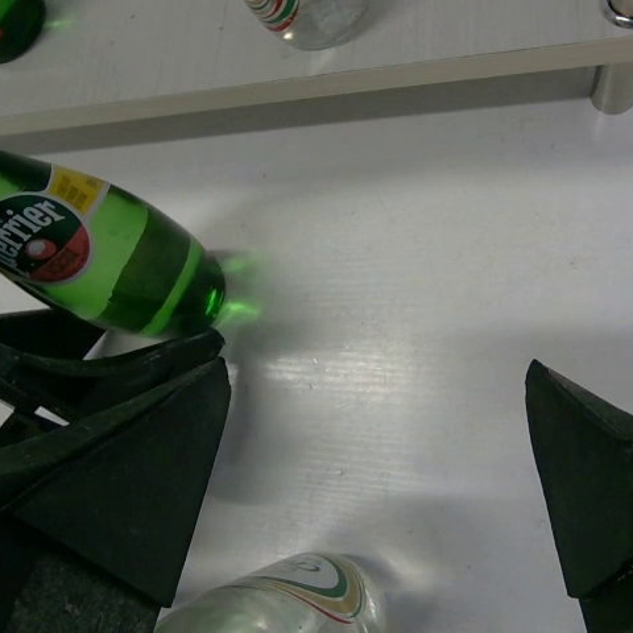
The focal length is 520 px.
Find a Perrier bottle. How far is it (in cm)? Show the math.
Location: (92, 259)
Edges: (55, 306), (109, 183)
Size in pixels = √((109 − 55)² + (306 − 183)²) = 134 px
Physical size ≈ 6.3 cm
Depth = focal length × physical size ÷ size in pixels = 520 × 6.3 ÷ 134 = 24.4 cm
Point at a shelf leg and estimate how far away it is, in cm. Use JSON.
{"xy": [615, 85], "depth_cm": 26.8}
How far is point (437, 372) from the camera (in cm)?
27.2
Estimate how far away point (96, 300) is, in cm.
24.3
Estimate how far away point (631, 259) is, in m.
0.26
